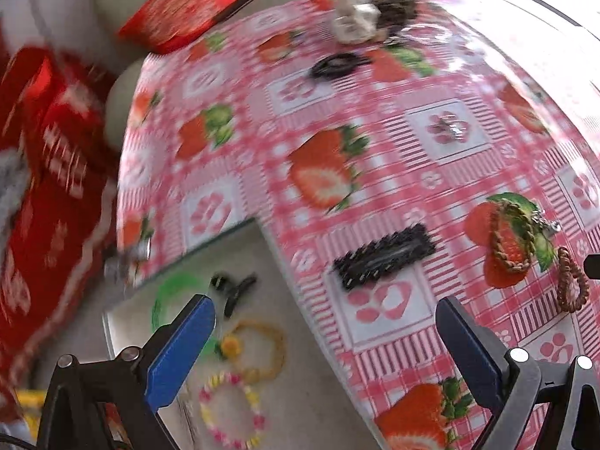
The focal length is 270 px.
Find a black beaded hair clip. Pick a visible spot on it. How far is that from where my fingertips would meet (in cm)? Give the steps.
Where the fingertips would meet: at (324, 290), depth ≈ 13.1 cm
Black beaded hair clip: at (383, 257), depth ≈ 20.1 cm
Forward = object depth − fingertip depth = 20.1 − 13.1 = 7.0 cm
Right of the fingertips ≈ 4.5 cm
Down from the fingertips ≈ -0.6 cm
Straight-line distance = √(forward² + right² + down²) = √(7.0² + 4.5² + (-0.6)²) = 8.3 cm
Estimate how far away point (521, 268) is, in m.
0.17
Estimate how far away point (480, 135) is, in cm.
23.1
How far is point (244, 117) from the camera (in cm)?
29.2
